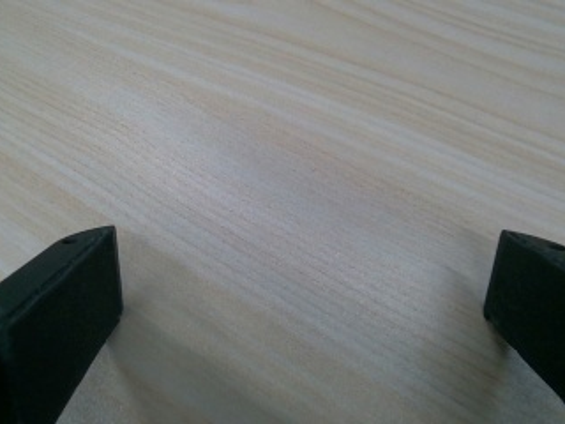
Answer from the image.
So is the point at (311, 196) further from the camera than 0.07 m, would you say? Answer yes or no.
yes
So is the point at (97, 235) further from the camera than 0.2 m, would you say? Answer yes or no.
no
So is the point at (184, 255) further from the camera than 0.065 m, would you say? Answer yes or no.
yes
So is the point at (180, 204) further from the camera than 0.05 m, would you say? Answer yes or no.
yes
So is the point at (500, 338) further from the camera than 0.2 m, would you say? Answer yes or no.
no
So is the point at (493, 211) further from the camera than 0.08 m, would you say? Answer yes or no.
yes
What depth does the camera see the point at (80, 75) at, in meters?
0.131 m
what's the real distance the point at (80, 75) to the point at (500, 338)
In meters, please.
0.153 m
